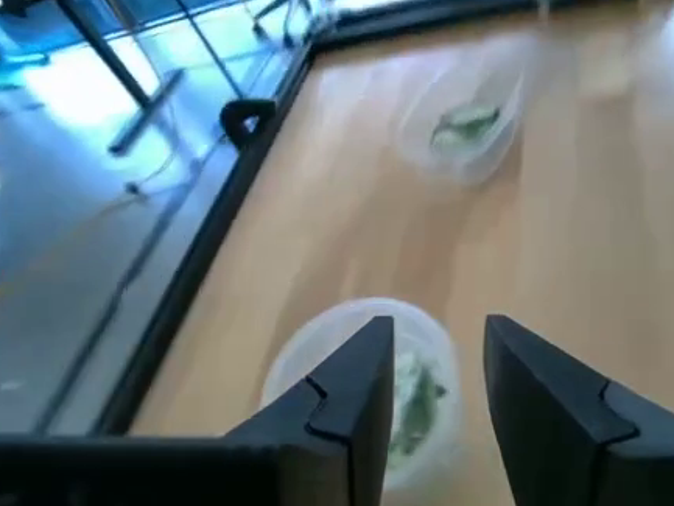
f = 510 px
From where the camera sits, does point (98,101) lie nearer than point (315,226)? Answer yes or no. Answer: No.
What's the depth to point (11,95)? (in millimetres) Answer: 4208 mm.
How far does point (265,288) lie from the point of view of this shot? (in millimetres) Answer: 444 mm.
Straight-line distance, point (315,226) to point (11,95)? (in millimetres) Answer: 4687 mm.
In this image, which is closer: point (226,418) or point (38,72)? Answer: Point (226,418).
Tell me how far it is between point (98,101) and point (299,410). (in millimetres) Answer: 3855 mm.
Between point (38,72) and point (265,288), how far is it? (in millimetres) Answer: 4815 mm.
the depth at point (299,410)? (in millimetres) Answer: 67 mm.
